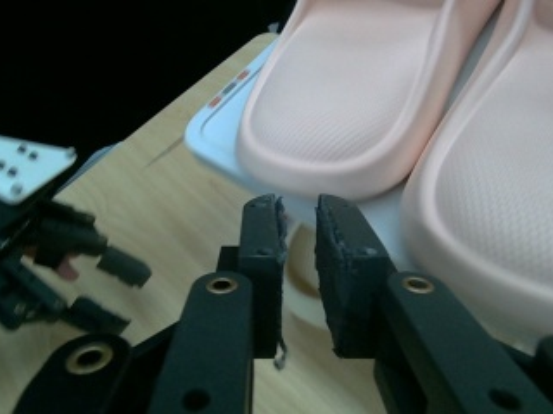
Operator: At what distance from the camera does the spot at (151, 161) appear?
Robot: 468 millimetres.
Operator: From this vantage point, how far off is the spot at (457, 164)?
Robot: 151 millimetres.
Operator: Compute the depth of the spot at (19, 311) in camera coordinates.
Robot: 220 millimetres.
